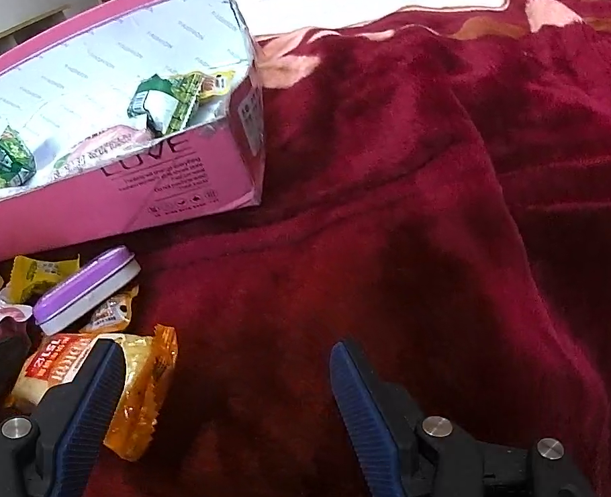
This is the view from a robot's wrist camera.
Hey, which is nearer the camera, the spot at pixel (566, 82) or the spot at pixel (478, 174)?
spot at pixel (478, 174)

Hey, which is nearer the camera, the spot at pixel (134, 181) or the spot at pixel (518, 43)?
spot at pixel (134, 181)

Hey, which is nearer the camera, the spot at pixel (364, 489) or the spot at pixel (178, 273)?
spot at pixel (364, 489)

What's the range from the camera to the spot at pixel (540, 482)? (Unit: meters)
0.062

